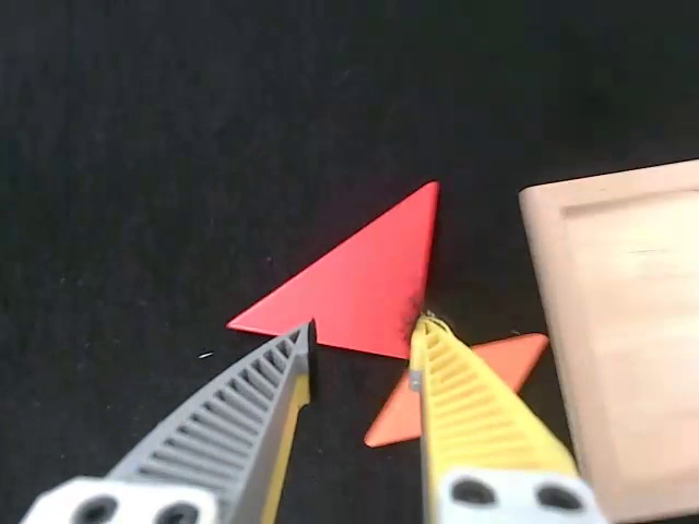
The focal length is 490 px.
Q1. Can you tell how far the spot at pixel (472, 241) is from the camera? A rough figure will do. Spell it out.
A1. one hundred ninety-three millimetres

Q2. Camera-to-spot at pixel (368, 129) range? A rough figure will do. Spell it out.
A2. two hundred millimetres

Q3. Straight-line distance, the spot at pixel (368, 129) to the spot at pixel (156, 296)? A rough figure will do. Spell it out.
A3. one hundred six millimetres

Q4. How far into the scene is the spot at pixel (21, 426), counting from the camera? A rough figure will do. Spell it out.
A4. one hundred eighty-three millimetres

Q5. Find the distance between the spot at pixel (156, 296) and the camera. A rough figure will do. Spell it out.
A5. one hundred ninety millimetres

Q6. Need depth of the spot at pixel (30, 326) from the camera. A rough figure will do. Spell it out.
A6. one hundred eighty-nine millimetres

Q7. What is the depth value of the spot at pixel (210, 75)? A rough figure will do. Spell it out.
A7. two hundred four millimetres

